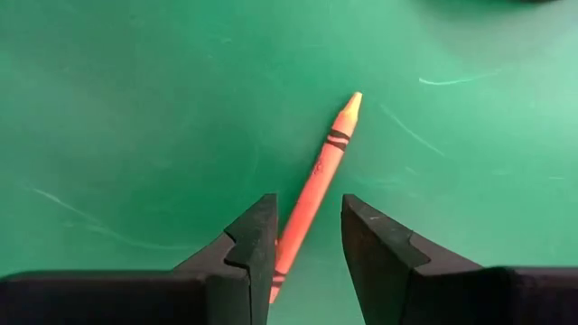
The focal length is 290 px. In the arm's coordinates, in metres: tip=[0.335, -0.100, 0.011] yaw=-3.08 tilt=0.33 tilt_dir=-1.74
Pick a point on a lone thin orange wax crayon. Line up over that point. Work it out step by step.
Lone thin orange wax crayon: pixel (316, 184)
Where the gripper would land: (311, 204)
Error right in the picture ≈ 0.001 m
Error up in the picture ≈ 0.008 m
Picture right, in the arm's axes = (cos(yaw), sin(yaw)) = (cos(-3.08), sin(-3.08)) = (-0.998, -0.062)
Picture up, in the arm's axes = (-sin(yaw), cos(yaw)) = (0.062, -0.998)
Move = error right · picture right + error up · picture up = 0.001 · (-0.998, -0.062) + 0.008 · (0.062, -0.998) = (-0.001, -0.008) m
Goal = tip + move = (0.335, -0.100) + (-0.001, -0.008) = (0.334, -0.108) m
Distance to move = √((-0.001)² + (-0.008)²) = 0.008 m
Already lined up (within 0.02 m)? 0.008 < 0.02, so yes
